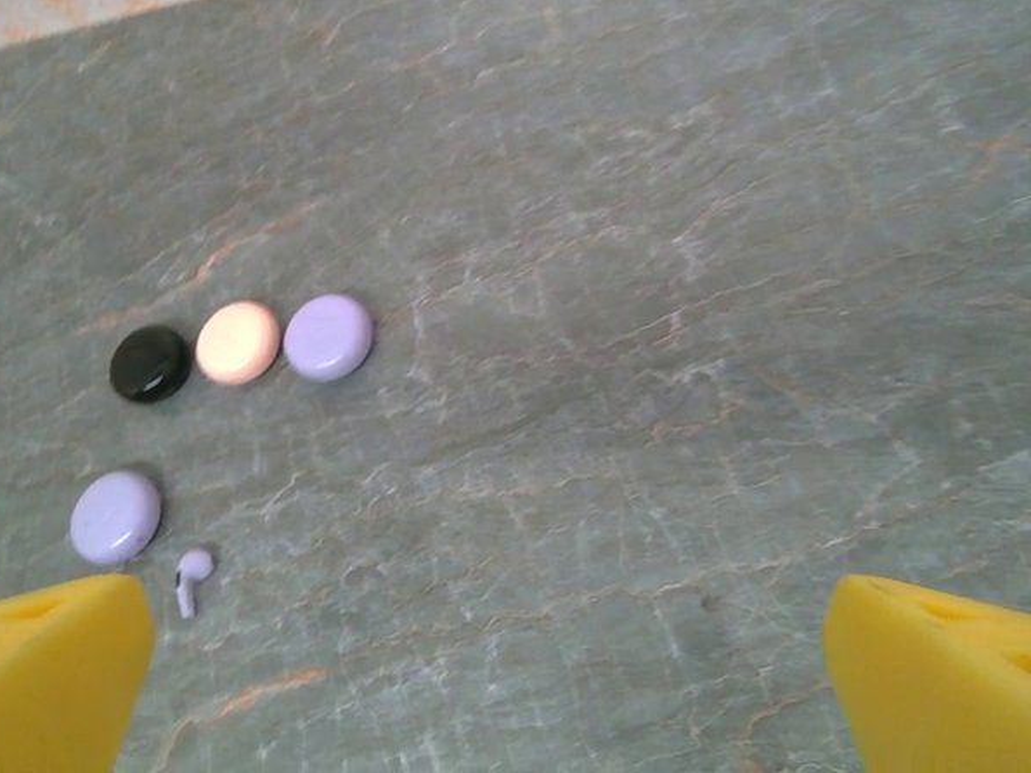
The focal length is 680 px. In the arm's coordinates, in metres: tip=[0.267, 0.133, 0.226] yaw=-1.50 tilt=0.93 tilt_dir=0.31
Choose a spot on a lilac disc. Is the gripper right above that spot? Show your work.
Lilac disc: at (328, 338)
Where the gripper would land: (641, 649)
Gap right in the image ≈ -0.147 m
Gap up in the image ≈ 0.154 m
Image right, in the arm's axes = (cos(yaw), sin(yaw)) = (cos(-1.50), sin(-1.50)) = (0.071, -0.997)
Image up, in the arm's axes = (-sin(yaw), cos(yaw)) = (0.997, 0.071)
Move = gap right × image right + gap up × image up = -0.147 × (0.071, -0.997) + 0.154 × (0.997, 0.071) = (0.143, 0.157) m
Goal = tip + move = (0.267, 0.133) + (0.143, 0.157) = (0.410, 0.290) m
Distance to move = √(0.143² + 0.157²) = 0.212 m
Lined up (within 0.02 m)? 0.212 ≥ 0.02, so no
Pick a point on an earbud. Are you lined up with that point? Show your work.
Earbud: at (196, 564)
Where the gripper would land: (641, 649)
Gap right in the image ≈ -0.216 m
Gap up in the image ≈ 0.040 m
Image right, in the arm's axes = (cos(yaw), sin(yaw)) = (cos(-1.50), sin(-1.50)) = (0.071, -0.997)
Image up, in the arm's axes = (-sin(yaw), cos(yaw)) = (0.997, 0.071)
Move = gap right × image right + gap up × image up = -0.216 × (0.071, -0.997) + 0.040 × (0.997, 0.071) = (0.025, 0.218) m
Goal = tip + move = (0.267, 0.133) + (0.025, 0.218) = (0.292, 0.351) m
Distance to move = √(0.025² + 0.218²) = 0.219 m
Lined up (within 0.02 m)? 0.219 ≥ 0.02, so no
